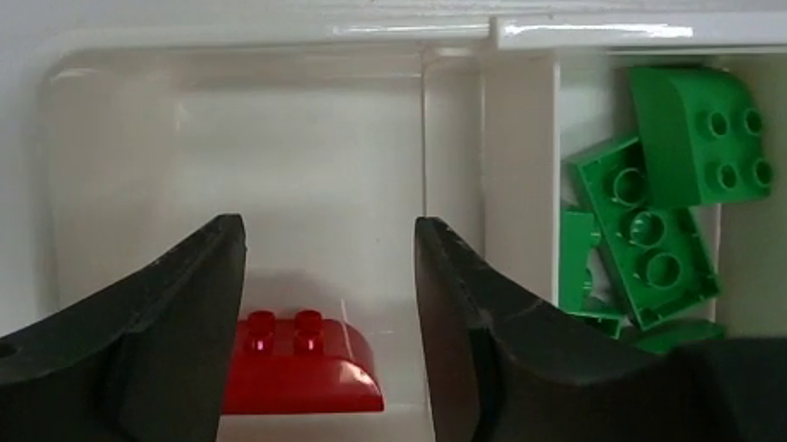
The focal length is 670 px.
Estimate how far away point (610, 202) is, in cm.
22.3
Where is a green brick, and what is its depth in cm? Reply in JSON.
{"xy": [699, 122], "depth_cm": 19.9}
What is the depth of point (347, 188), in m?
0.23
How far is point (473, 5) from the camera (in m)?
0.23
